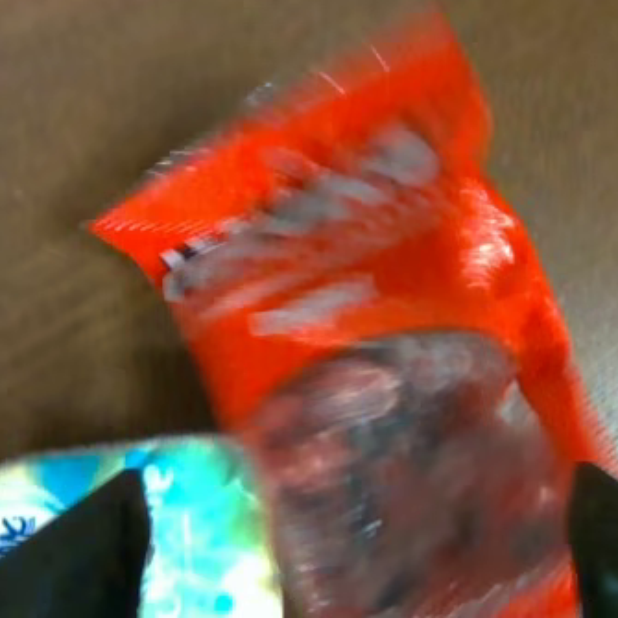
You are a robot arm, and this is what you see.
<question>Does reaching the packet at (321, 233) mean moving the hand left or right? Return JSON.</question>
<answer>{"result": "left"}</answer>
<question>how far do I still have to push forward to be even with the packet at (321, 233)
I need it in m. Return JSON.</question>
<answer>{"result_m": 0.102}</answer>
